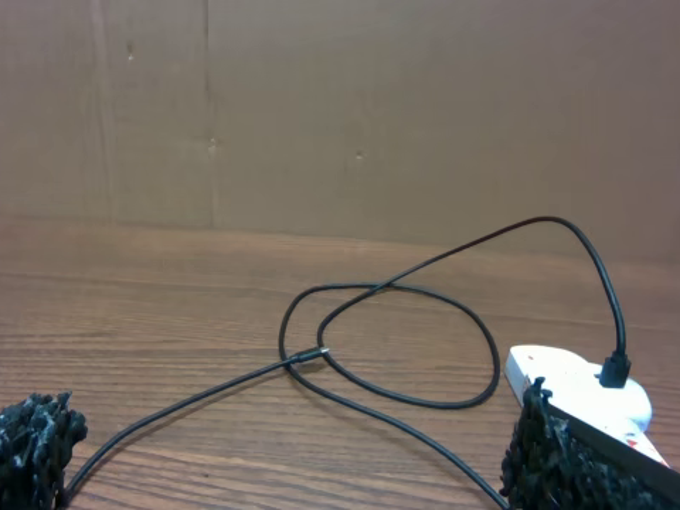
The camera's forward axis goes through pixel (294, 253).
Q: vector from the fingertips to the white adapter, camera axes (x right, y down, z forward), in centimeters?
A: (19.5, 6.1, 18.4)
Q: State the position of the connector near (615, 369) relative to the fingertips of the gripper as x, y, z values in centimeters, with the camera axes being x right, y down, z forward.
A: (20.0, 3.8, 18.9)
